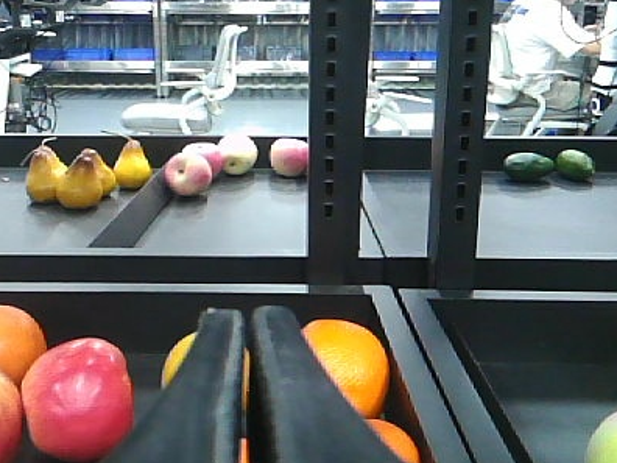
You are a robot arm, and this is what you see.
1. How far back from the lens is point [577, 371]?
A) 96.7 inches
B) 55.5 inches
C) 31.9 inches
C) 31.9 inches
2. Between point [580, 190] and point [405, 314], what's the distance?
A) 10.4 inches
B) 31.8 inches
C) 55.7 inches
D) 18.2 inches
B) 31.8 inches
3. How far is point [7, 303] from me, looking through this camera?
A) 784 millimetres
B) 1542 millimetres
A) 784 millimetres
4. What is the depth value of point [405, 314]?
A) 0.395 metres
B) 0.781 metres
B) 0.781 metres
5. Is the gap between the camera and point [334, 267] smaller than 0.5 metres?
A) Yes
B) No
B) No
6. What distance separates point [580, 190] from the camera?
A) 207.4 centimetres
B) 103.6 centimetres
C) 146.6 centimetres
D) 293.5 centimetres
C) 146.6 centimetres
